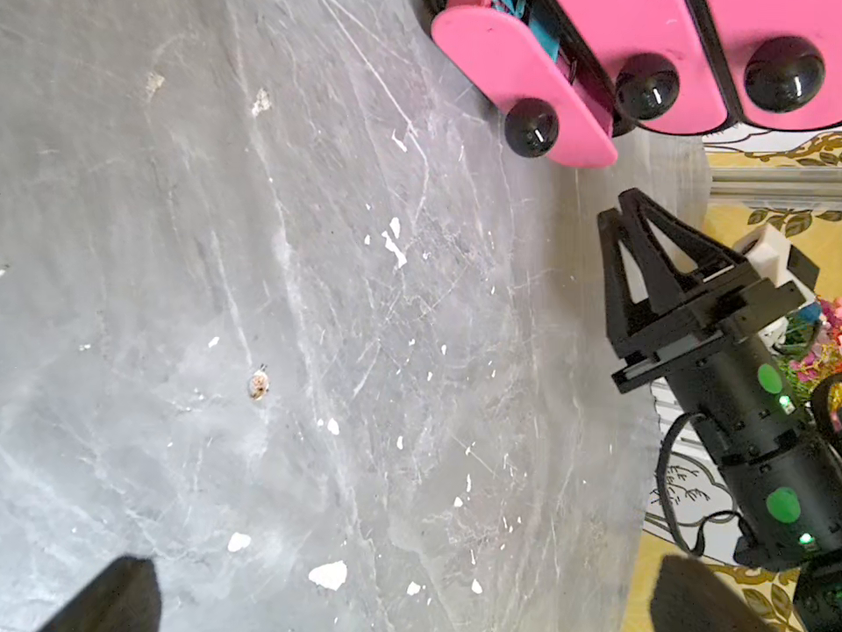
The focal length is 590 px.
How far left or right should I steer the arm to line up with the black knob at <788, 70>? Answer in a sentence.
The left-right offset of the black knob at <788, 70> with respect to the end effector is 6.3in to the right.

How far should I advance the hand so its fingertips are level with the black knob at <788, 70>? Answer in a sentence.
To be level with the black knob at <788, 70>, the gripper must still advance 7.2in.

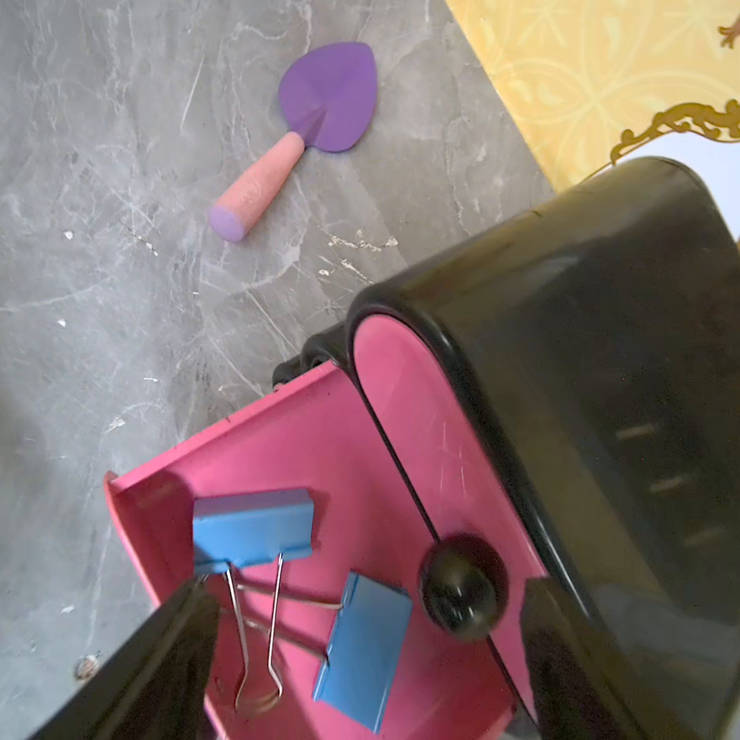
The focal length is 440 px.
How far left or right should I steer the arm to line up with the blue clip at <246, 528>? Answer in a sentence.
The left-right offset of the blue clip at <246, 528> with respect to the end effector is 2.0in to the left.

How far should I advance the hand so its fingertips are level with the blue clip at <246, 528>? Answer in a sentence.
To be level with the blue clip at <246, 528>, the gripper must still advance 2.9in.

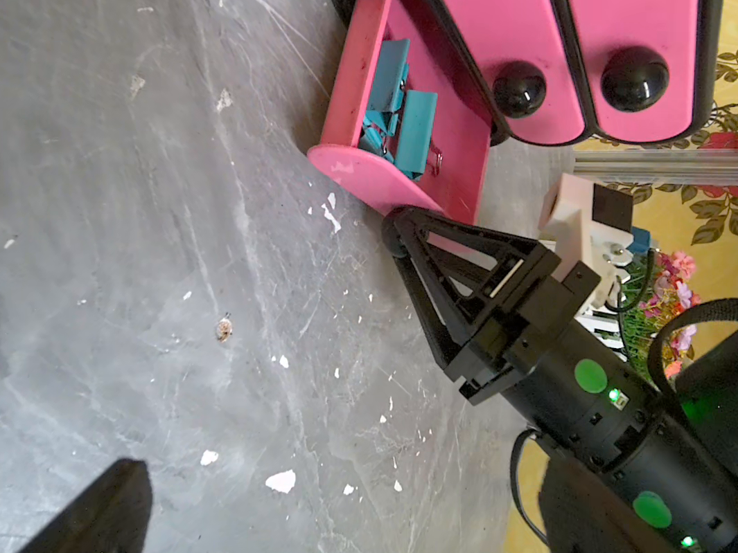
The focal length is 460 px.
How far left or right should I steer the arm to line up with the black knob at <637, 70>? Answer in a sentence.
The left-right offset of the black knob at <637, 70> with respect to the end effector is 5.6in to the right.

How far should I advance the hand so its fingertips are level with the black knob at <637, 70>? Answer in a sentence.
To be level with the black knob at <637, 70>, the gripper must still advance 6.4in.

